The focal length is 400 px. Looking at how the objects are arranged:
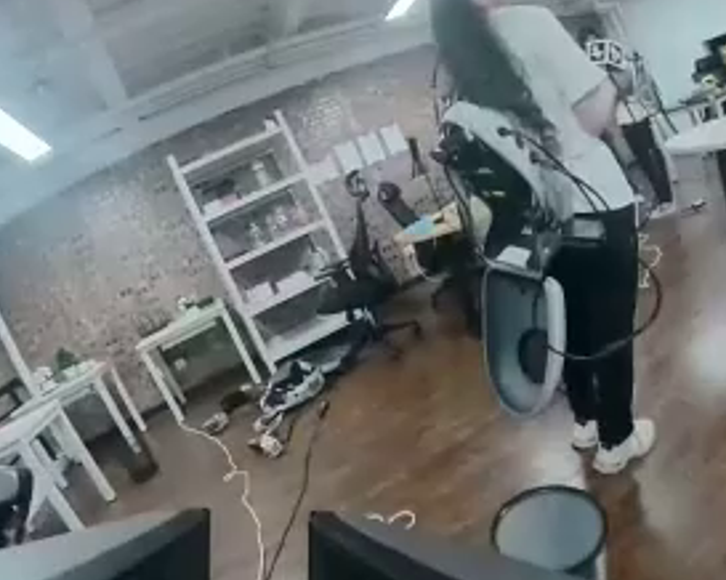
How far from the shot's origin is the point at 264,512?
1.338 meters

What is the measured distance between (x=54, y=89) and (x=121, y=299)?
172.2 cm

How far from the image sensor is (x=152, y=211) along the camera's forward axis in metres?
3.034

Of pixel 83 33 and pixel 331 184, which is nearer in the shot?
pixel 83 33

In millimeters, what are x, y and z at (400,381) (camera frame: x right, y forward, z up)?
(202, 2094, -475)

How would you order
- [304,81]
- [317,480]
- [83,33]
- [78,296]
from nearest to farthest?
1. [317,480]
2. [83,33]
3. [78,296]
4. [304,81]

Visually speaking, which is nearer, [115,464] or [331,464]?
[331,464]

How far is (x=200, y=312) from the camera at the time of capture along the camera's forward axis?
2685mm

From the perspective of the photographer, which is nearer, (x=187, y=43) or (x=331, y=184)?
(x=187, y=43)

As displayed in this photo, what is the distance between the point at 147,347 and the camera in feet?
8.247

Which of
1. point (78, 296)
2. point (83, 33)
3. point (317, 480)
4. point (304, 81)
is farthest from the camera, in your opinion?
point (304, 81)

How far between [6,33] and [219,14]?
61.80 inches

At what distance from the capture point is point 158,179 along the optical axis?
3056 millimetres

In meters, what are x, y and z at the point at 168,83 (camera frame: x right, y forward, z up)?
(-1.511, 2.896, 1.749)

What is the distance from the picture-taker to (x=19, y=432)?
1.278 meters

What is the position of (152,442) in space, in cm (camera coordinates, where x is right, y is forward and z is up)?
(-139.4, 233.4, -103.5)

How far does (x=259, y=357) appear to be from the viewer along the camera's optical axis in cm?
300.7

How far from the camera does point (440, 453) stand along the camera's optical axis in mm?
1403

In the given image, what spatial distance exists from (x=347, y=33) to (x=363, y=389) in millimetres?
3245

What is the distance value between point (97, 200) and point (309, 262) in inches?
73.76

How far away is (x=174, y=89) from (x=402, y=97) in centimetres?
216.3

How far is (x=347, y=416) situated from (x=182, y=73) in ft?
9.925

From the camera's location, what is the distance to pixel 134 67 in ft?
8.794
